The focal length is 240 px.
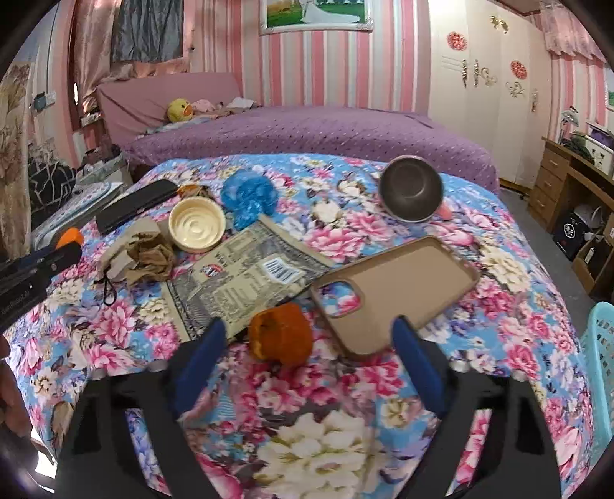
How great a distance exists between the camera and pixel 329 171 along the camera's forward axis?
35.8cm

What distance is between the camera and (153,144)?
41.47 inches

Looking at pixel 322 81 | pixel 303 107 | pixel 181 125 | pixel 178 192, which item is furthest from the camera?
pixel 322 81

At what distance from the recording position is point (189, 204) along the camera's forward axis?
229 mm

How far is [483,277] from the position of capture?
182 mm

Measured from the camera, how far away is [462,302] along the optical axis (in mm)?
168

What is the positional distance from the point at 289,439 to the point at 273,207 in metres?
0.232

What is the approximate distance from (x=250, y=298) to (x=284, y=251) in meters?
0.052

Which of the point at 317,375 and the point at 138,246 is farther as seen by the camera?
the point at 138,246

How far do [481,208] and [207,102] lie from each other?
7.970 ft

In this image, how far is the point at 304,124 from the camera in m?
0.956

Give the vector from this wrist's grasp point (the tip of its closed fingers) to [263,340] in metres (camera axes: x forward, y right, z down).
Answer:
(0.000, -0.026, 0.015)

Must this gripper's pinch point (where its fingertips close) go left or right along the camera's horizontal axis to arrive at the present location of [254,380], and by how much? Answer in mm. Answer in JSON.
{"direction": "left", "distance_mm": 33}

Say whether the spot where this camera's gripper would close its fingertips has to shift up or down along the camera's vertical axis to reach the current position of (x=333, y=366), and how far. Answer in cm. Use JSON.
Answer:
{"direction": "down", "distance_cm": 3.4}

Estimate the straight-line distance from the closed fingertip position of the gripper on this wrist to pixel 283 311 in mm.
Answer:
16

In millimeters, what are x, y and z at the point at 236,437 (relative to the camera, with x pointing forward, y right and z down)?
(94, -38, 100)

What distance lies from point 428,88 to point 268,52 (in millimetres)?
1911

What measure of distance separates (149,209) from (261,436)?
34.6 cm

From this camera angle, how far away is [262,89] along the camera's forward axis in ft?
7.990

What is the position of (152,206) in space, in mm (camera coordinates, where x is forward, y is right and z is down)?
(309, -243, -72)

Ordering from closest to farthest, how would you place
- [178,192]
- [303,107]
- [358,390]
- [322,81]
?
1. [358,390]
2. [178,192]
3. [303,107]
4. [322,81]

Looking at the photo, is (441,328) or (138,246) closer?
(441,328)

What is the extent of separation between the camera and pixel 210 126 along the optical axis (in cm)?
118.3

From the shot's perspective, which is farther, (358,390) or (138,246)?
(138,246)

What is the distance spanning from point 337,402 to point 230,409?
2.43 inches

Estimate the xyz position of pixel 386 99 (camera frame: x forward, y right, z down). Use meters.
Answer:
(2.231, 0.918, -1.783)

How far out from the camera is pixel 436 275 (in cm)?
18.7
